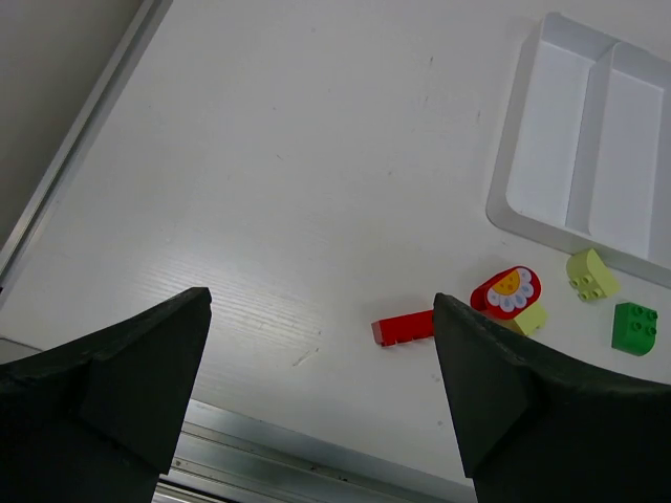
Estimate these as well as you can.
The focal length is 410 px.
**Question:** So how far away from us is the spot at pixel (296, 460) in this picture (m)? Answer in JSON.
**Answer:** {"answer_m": 0.359}

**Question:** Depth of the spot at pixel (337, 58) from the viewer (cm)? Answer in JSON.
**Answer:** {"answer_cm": 46.4}

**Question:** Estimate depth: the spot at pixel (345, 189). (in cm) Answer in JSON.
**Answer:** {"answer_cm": 42.5}

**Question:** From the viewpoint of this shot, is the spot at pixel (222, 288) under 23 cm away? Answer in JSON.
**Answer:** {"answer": false}

